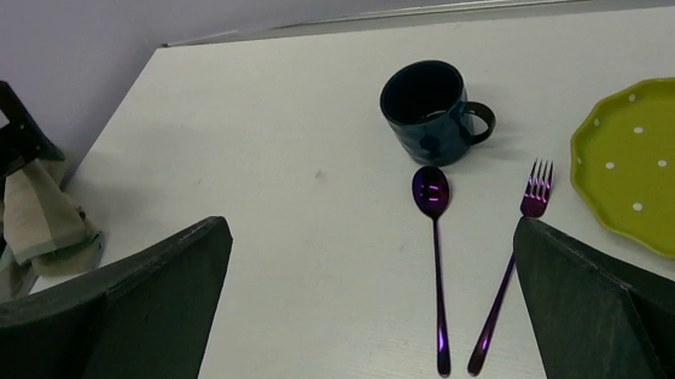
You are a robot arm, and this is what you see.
Cropping steadily from the left border, which object starts losing pixels first: the purple fork at x=535, y=200 or the purple spoon at x=430, y=185? the purple spoon
Which answer, right or left, is the true side of the gripper where the purple spoon at x=430, y=185 sits in the camera view? right
If the arm reached for the image centre instead of the yellow-green dotted plate at x=667, y=150, which way would it need to shift to reach the yellow-green dotted plate at x=667, y=150, left or right? right
Which direction of camera yaw, left or right, would take the yellow-green dotted plate at x=667, y=150 farther from the middle of the image? left
